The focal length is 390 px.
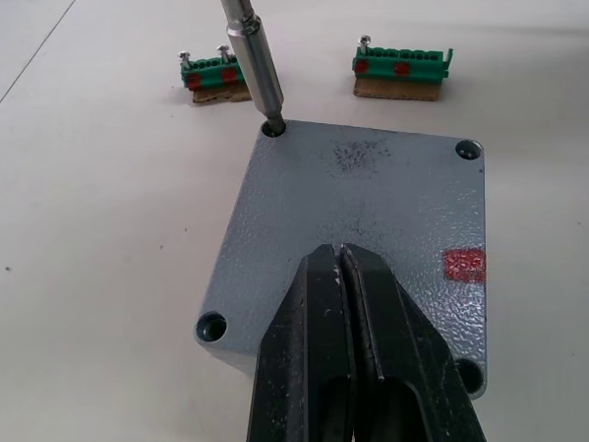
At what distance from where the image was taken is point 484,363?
0.279 feet

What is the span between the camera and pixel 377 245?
10.1 cm

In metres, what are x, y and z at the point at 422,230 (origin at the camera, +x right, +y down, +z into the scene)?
(0.035, 0.003, 0.105)

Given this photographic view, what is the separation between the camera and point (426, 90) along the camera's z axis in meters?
0.197

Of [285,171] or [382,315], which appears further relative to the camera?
[285,171]

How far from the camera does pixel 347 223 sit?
10.5cm

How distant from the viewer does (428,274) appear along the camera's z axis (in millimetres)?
98

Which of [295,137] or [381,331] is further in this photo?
[295,137]

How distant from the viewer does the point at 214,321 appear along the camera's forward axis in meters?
0.097

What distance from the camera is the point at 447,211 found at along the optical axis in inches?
4.20

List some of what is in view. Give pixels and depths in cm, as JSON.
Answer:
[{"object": "lid", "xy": [379, 198], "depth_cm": 11.0}]

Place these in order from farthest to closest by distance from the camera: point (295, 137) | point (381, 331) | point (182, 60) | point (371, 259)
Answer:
point (182, 60) > point (295, 137) > point (371, 259) > point (381, 331)

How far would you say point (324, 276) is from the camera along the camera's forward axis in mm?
84

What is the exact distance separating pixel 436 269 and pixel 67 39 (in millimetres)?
270

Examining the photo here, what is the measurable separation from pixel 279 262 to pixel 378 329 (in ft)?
0.135

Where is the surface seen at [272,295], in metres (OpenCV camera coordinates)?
(-0.005, 0.018, 0.096)

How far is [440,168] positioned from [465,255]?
2.8 cm

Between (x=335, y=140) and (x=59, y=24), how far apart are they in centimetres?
24.4
